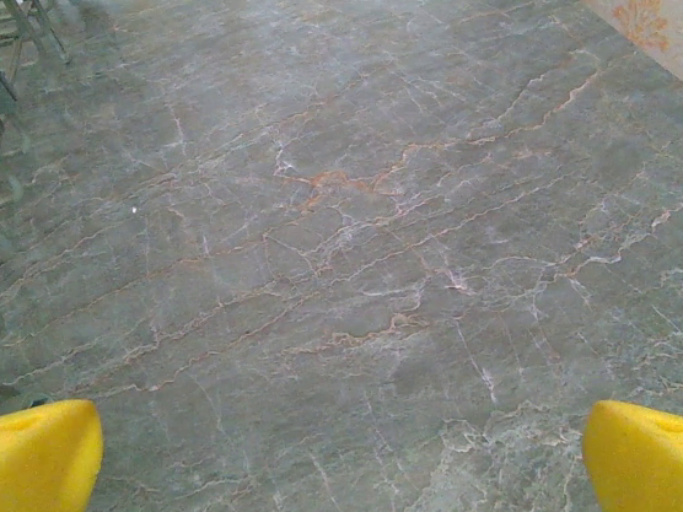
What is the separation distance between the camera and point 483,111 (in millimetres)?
253

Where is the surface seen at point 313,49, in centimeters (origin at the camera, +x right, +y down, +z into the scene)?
(-1.7, -13.0, 29.9)

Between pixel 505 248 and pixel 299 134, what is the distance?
12.0 centimetres

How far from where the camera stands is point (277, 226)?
211 mm

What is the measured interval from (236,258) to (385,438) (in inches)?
3.71

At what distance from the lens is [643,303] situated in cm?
17.8

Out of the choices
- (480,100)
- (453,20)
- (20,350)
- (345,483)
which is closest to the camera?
(345,483)

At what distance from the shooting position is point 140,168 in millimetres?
239

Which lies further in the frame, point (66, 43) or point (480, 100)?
point (66, 43)

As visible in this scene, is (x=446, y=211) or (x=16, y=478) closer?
(x=16, y=478)

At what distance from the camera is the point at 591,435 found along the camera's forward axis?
93 mm

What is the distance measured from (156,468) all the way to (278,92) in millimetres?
202

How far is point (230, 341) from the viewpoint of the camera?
17.8 cm

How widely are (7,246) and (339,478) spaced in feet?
0.582

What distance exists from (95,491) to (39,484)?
0.085 m

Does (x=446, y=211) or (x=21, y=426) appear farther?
(x=446, y=211)

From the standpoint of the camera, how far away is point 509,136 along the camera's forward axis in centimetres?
23.9

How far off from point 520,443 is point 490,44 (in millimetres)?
240

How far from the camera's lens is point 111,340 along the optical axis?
181mm

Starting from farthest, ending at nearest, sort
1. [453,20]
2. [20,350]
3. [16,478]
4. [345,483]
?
[453,20], [20,350], [345,483], [16,478]

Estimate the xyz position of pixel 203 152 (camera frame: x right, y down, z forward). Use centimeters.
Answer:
(-7.1, -5.3, 24.4)

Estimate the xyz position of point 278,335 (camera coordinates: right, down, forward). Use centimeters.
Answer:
(-2.3, 2.9, 17.8)

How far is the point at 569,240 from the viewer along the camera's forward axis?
0.198m
